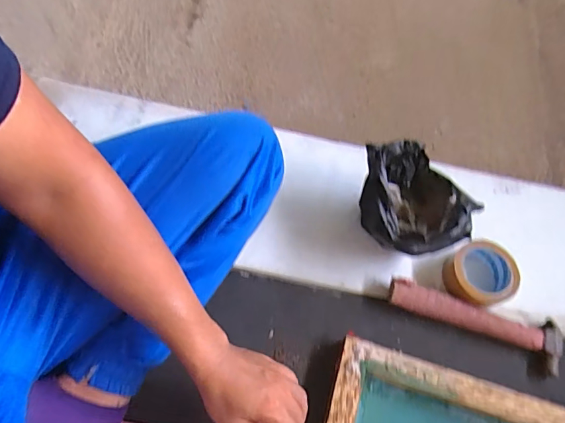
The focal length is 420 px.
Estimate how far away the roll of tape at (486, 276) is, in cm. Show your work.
Edges: (441, 273), (520, 273)
Physical span: about 12.1 cm
Span in pixels = 520 - 441 = 79 px
Distance from the camera = focal length * physical span / span in pixels = 420 * 12.1 / 79 = 64.3 cm
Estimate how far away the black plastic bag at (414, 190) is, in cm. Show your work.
Edges: (359, 205), (484, 205)
Physical span: about 19.4 cm
Span in pixels = 484 - 359 = 125 px
Distance from the camera = focal length * physical span / span in pixels = 420 * 19.4 / 125 = 65.2 cm
